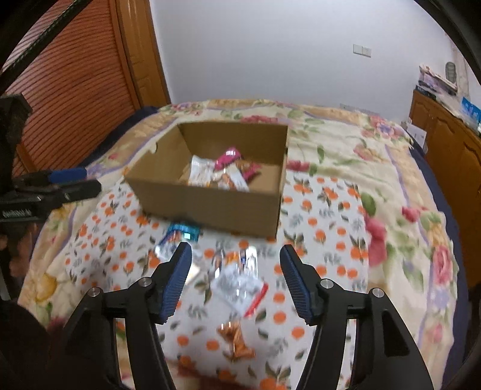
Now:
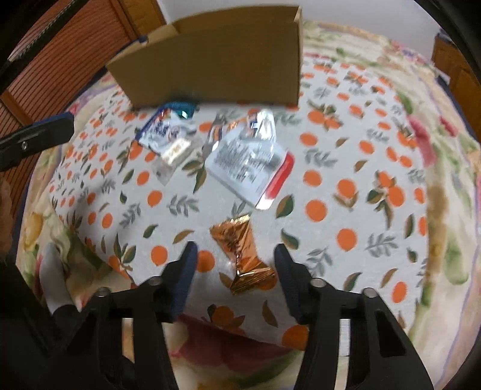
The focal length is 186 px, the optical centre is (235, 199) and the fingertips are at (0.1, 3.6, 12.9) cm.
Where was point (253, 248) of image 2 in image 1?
[242, 339]
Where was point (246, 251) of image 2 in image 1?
[238, 341]
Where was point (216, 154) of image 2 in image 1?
[218, 281]
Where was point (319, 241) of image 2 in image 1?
[280, 334]
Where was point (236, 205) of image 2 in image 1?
[231, 314]
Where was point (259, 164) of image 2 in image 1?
[246, 292]
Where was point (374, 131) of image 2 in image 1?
[330, 253]
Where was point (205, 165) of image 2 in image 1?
[210, 286]
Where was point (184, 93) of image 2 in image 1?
[191, 218]
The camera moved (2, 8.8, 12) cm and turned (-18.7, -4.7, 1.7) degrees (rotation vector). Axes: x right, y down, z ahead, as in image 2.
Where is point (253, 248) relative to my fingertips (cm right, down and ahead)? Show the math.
Match in image 1: (242, 339)
Lens distortion: too large to triangulate
Estimated depth ≈ 15.2 cm
Right of the camera ≈ 1.6 cm
Down from the camera ≈ 4.2 cm
Offset = (right, down, depth) - fingertips = (1.6, 4.2, 15.2) - (0.1, 3.6, 12.9) = (1.5, 0.6, 2.3) cm
Between the fingers? no
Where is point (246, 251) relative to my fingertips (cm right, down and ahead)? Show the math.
Match in image 1: (238, 341)
Lens distortion: too large to triangulate
Estimated depth ≈ 14.6 cm
Right of the camera ≈ 0.9 cm
Down from the camera ≈ 4.3 cm
Offset = (right, down, depth) - fingertips = (0.9, 4.3, 14.6) - (0.1, 3.6, 12.9) = (0.8, 0.7, 1.7) cm
Between the fingers? maybe
